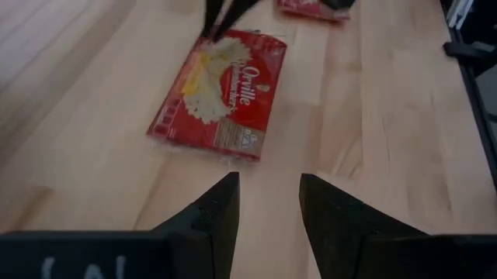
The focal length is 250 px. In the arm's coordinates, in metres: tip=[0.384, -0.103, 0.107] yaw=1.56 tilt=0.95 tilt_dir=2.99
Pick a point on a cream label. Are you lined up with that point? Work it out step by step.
Cream label: at (221, 93)
Where the gripper would land if lowered vertically: (237, 240)
Offset right in the picture ≈ -0.022 m
Offset up in the picture ≈ 0.130 m
Picture right, in the arm's axes = (cos(yaw), sin(yaw)) = (cos(1.56), sin(1.56)) = (0.011, 1.000)
Picture up, in the arm's axes = (-sin(yaw), cos(yaw)) = (-1.000, 0.011)
Move = offset right × picture right + offset up × picture up = -0.022 × (0.011, 1.000) + 0.130 × (-1.000, 0.011) = (-0.130, -0.021) m
New position = tip + move = (0.384, -0.103) + (-0.130, -0.021) = (0.254, -0.124) m
Length of the move = √((-0.130)² + (-0.021)²) = 0.132 m
Lined up (within 0.02 m)? 0.132 ≥ 0.02, so no
